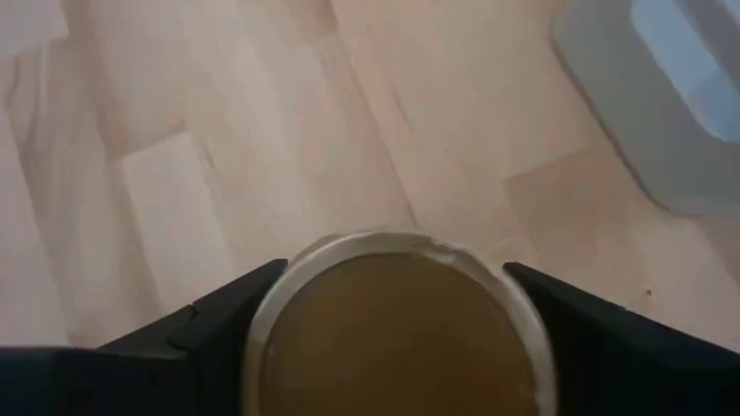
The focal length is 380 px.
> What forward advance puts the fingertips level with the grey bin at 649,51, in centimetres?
10.3 centimetres or so.
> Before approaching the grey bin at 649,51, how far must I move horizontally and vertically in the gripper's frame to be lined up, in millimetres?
To line the gripper up with the grey bin at 649,51 in its own frame, it should move 128 millimetres right and 65 millimetres up.
